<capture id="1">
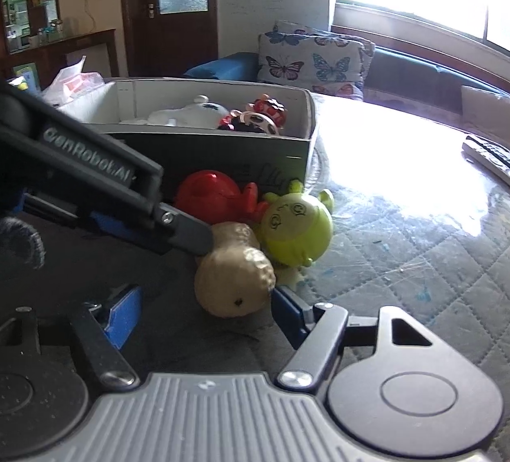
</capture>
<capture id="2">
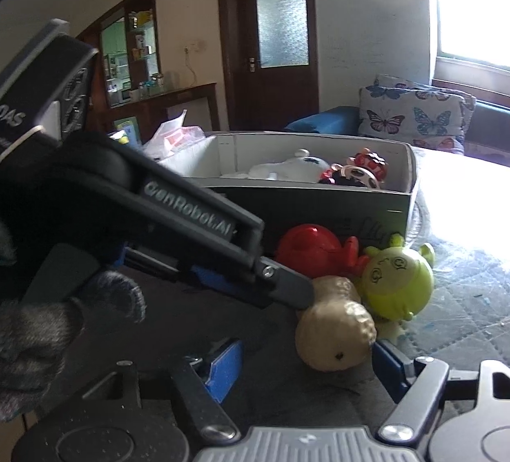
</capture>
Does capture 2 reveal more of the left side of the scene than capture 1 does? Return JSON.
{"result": "yes"}
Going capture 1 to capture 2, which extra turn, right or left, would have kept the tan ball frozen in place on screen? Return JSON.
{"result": "right"}
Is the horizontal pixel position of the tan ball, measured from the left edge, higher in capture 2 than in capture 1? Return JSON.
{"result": "yes"}
